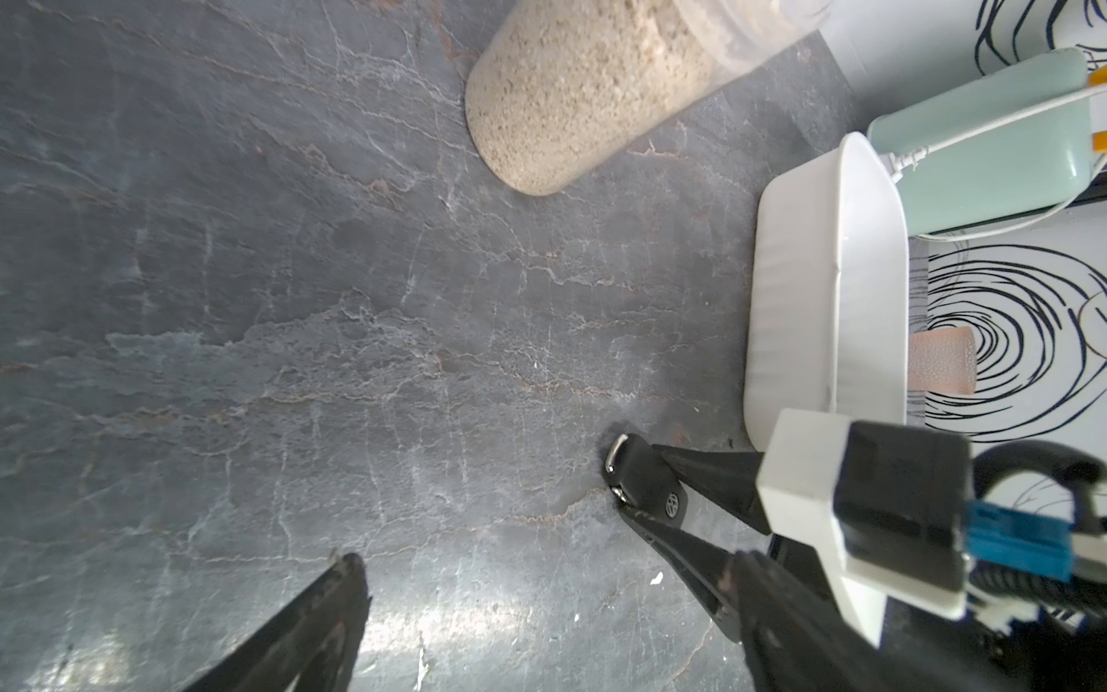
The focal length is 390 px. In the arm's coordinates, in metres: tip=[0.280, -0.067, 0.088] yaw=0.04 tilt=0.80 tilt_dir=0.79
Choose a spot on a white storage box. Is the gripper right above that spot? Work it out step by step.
White storage box: at (828, 301)
Where the gripper would land: (431, 488)
Offset right in the picture ≈ 0.243 m
Offset up in the picture ≈ 0.086 m
Picture right, in the arm's axes = (cos(yaw), sin(yaw)) = (cos(0.04), sin(0.04)) = (0.999, 0.040)
Picture up, in the arm's axes = (-sin(yaw), cos(yaw)) = (-0.040, 0.999)
Move = offset right × picture right + offset up × picture up = 0.243 × (0.999, 0.040) + 0.086 × (-0.040, 0.999) = (0.239, 0.096) m
Goal = tip + move = (0.280, -0.067) + (0.239, 0.096) = (0.519, 0.029) m
Distance to move = √(0.239² + 0.096²) = 0.258 m
Lined up (within 0.02 m)? 0.258 ≥ 0.02, so no
